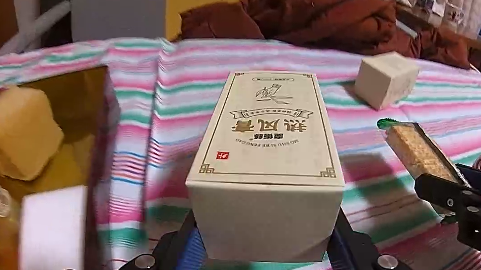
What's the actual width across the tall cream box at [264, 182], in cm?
About 5.4 centimeters across.
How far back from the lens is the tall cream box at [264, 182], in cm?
Roughly 9.0 centimeters.
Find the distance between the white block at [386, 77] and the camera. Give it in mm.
The depth is 313 millimeters.
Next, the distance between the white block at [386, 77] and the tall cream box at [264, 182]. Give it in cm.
It comes to 28.3 centimeters.
